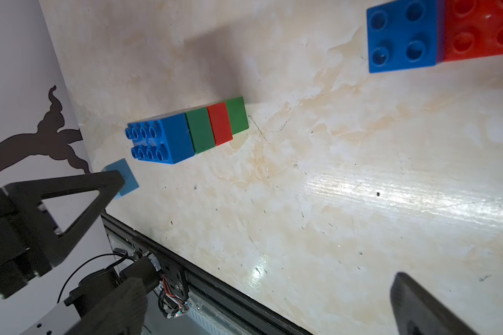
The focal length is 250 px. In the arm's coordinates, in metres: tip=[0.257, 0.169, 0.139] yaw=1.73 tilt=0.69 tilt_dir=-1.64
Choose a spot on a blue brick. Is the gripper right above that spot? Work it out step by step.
Blue brick: pixel (405, 23)
Going straight down, the gripper lands at: (379, 174)
Error right in the image ≈ 0.013 m
Error up in the image ≈ 0.093 m
Image right, in the arm's axes = (cos(yaw), sin(yaw)) = (cos(1.73), sin(1.73)) = (-0.159, 0.987)
Image up, in the arm's axes = (-sin(yaw), cos(yaw)) = (-0.987, -0.159)
Move = error right × image right + error up × image up = 0.013 × (-0.159, 0.987) + 0.093 × (-0.987, -0.159) = (-0.094, -0.002) m
Goal = tip + move = (0.257, 0.169) + (-0.094, -0.002) = (0.163, 0.167) m
Distance to move = √((-0.094)² + (-0.002)²) = 0.094 m
Lined up (within 0.02 m)? 0.094 ≥ 0.02, so no
